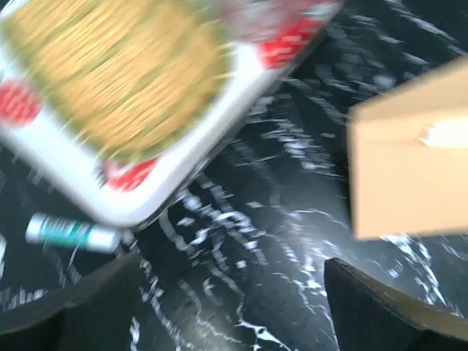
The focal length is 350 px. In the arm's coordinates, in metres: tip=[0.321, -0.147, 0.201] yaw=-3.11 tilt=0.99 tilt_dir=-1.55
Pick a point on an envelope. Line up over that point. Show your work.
Envelope: pixel (437, 143)
Going straight down, the gripper lands at: (233, 262)
Error right in the image ≈ 0.174 m
Error up in the image ≈ 0.104 m
Image right, in the arm's axes = (cos(yaw), sin(yaw)) = (cos(-3.11), sin(-3.11)) = (-1.000, -0.032)
Image up, in the arm's axes = (-sin(yaw), cos(yaw)) = (0.032, -1.000)
Move = error right × image right + error up × image up = 0.174 × (-1.000, -0.032) + 0.104 × (0.032, -1.000) = (-0.171, -0.110) m
Target = tip + move = (0.321, -0.147) + (-0.171, -0.110) = (0.150, -0.257) m
Length of the move = √((-0.171)² + (-0.110)²) = 0.203 m
Lined up to begin with (within 0.02 m)? 0.203 ≥ 0.02, so no
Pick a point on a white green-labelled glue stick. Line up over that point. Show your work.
White green-labelled glue stick: pixel (46, 230)
Going straight down, the gripper lands at: (233, 262)
Error right in the image ≈ -0.184 m
Error up in the image ≈ 0.030 m
Image right, in the arm's axes = (cos(yaw), sin(yaw)) = (cos(-3.11), sin(-3.11)) = (-1.000, -0.032)
Image up, in the arm's axes = (-sin(yaw), cos(yaw)) = (0.032, -1.000)
Move = error right × image right + error up × image up = -0.184 × (-1.000, -0.032) + 0.030 × (0.032, -1.000) = (0.185, -0.024) m
Target = tip + move = (0.321, -0.147) + (0.185, -0.024) = (0.506, -0.171) m
Length of the move = √(0.185² + (-0.024)²) = 0.187 m
Lined up to begin with (within 0.02 m)? 0.187 ≥ 0.02, so no
